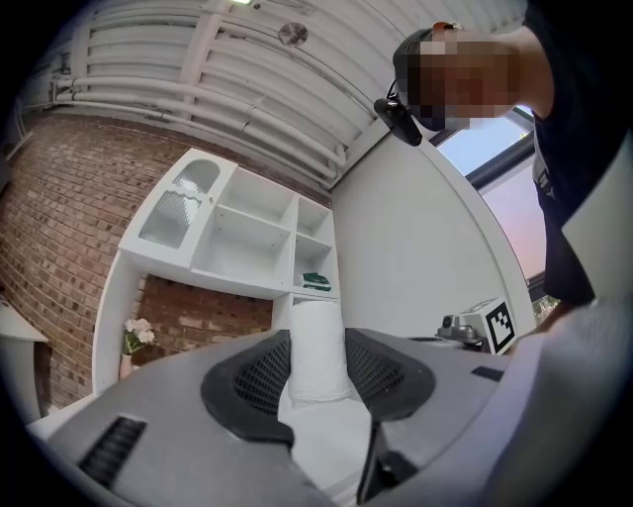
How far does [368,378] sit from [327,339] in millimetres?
40

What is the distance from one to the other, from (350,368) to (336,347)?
2.3 cm

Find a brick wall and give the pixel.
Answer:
[59,217]

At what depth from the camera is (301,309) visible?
111 millimetres

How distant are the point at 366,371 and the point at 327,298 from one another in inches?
32.55

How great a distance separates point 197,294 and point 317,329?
96.5 cm

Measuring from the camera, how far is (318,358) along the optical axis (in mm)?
95

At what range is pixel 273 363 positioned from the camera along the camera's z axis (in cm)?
8.5

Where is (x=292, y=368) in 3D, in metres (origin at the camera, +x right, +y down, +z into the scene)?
(-0.019, 0.087, 0.097)

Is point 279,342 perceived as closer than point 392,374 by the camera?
No

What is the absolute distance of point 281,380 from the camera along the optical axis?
9.4 cm

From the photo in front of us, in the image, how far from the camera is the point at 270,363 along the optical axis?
3.25 inches

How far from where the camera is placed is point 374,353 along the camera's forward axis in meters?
0.078

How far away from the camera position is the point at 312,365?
92 millimetres

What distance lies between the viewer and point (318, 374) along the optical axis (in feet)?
0.290

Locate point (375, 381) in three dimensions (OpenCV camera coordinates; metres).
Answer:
(0.037, 0.081, 0.075)
